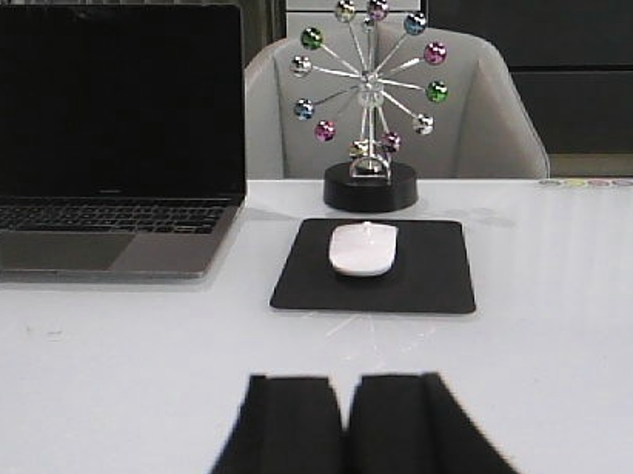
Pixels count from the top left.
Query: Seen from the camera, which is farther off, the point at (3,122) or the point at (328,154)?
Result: point at (328,154)
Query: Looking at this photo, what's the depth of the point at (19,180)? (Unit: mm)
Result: 844
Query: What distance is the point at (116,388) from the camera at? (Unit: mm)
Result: 495
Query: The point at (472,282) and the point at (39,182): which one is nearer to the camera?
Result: point at (472,282)
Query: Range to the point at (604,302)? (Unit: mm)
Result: 590
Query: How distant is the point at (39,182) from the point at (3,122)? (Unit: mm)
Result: 73
